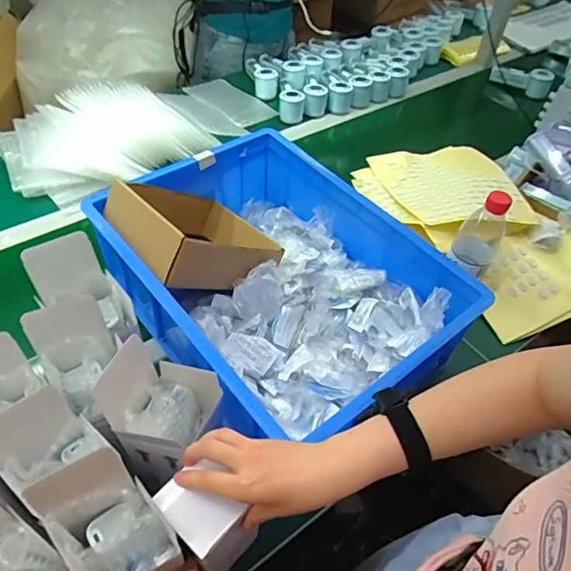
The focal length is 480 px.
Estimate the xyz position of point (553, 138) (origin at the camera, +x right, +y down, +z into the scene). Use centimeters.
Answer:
(53.9, -29.6, 97.4)

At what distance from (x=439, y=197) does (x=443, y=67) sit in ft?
2.137

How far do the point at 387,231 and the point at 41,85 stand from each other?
1.225 meters

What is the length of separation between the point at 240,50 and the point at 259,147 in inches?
22.32

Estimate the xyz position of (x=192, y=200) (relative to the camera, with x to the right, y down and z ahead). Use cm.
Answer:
(-14.8, -13.5, 77.1)

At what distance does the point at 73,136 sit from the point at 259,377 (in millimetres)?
590

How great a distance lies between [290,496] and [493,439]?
17.7 cm

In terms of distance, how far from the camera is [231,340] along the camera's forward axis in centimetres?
66.2

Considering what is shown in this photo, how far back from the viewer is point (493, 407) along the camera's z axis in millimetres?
400

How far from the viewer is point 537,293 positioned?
75.8 cm

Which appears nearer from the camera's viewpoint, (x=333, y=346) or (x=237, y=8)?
(x=333, y=346)

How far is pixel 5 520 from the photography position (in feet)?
1.297

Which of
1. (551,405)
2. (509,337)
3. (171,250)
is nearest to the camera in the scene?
(551,405)

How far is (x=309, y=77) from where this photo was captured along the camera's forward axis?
117.9cm

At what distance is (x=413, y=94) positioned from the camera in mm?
1210

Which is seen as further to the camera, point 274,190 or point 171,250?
point 274,190

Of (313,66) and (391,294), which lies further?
(313,66)

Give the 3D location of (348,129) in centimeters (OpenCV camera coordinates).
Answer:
(15.8, -38.9, 121.1)

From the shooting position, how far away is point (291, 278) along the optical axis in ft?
2.367

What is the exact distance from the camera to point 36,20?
4.333ft

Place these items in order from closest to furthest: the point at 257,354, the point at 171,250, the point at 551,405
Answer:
the point at 551,405
the point at 171,250
the point at 257,354

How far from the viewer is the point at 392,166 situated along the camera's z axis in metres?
0.910

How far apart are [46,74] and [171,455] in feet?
4.349
